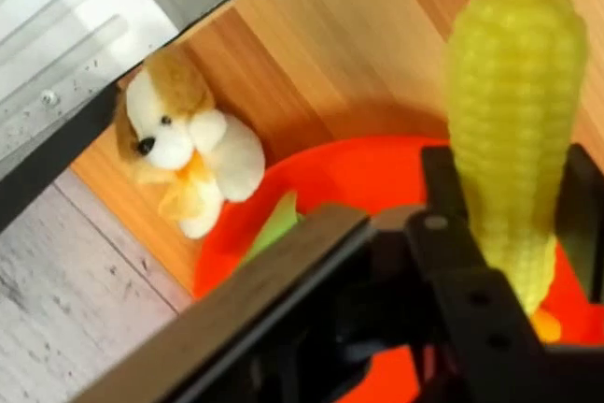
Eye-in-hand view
Input: Determine whether the plush dog at <172, 141> is narrower than 20 mm.
Output: no
Input: I need to know which of the stubby yellow corn cob at <517, 79> and the plush dog at <172, 141> is farther from the camera.
Output: plush dog
Input: Before I go further, how long is the plush dog at <172, 141> in mm?
Output: 61
